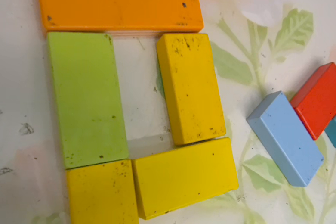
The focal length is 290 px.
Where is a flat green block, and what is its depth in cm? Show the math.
Position in the image: (88, 99)
Edge pixels: (78, 33), (96, 164)
Size in pixels = sqrt((96 - 78)**2 + (164 - 33)**2) = 132 px
Actual size ~ 6.0 cm
Depth = focal length * actual size / size in pixels = 290 * 6.0 / 132 = 13.2 cm
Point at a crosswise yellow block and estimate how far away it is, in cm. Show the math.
Position in the image: (186, 177)
Edge pixels: (177, 148), (192, 204)
Size in pixels = sqrt((192 - 177)**2 + (204 - 148)**2) = 58 px
Actual size ~ 3.0 cm
Depth = focal length * actual size / size in pixels = 290 * 3.0 / 58 = 15.0 cm
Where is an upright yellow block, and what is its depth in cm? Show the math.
Position in the image: (190, 88)
Edge pixels: (164, 91), (216, 81)
Size in pixels = sqrt((216 - 164)**2 + (91 - 81)**2) = 53 px
Actual size ~ 3.2 cm
Depth = focal length * actual size / size in pixels = 290 * 3.2 / 53 = 17.5 cm
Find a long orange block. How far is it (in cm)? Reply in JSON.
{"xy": [119, 0], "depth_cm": 15.2}
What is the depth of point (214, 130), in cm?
17.1
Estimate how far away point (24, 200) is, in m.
0.134
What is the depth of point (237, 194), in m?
0.192
